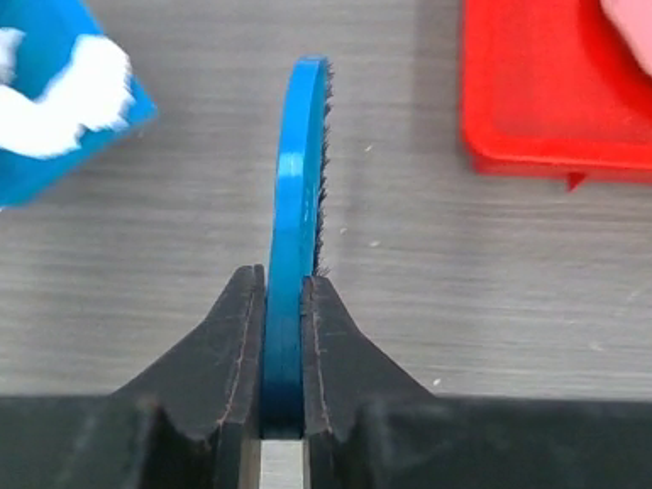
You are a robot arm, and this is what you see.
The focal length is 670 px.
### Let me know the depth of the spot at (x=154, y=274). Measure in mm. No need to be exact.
About 420 mm.

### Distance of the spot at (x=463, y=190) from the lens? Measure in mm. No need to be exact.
423 mm, roughly.

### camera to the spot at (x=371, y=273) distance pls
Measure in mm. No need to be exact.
Roughly 414 mm.

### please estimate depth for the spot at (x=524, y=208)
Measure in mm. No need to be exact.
Estimated at 418 mm.

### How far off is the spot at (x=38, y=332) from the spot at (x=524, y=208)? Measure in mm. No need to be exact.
316 mm or so.

